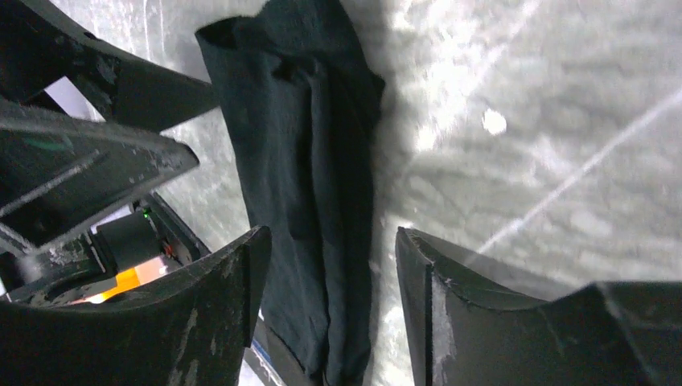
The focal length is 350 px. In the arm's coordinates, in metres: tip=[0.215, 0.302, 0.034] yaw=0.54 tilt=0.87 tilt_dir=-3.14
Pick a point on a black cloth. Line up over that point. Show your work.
Black cloth: pixel (299, 88)
Where the gripper would land: (344, 229)
Gap right in the picture ≈ -0.006 m
Gap up in the picture ≈ 0.062 m
Picture right, in the arm's axes = (cos(yaw), sin(yaw)) = (cos(0.54), sin(0.54)) = (0.858, 0.514)
Picture up, in the arm's axes = (-sin(yaw), cos(yaw)) = (-0.514, 0.858)
Move = gap right × picture right + gap up × picture up = -0.006 × (0.858, 0.514) + 0.062 × (-0.514, 0.858) = (-0.037, 0.050) m
Target = tip + move = (0.215, 0.302) + (-0.037, 0.050) = (0.178, 0.352) m
Length of the move = √((-0.037)² + 0.050²) = 0.062 m
Lined up already (within 0.02 m)? 0.062 ≥ 0.02, so no
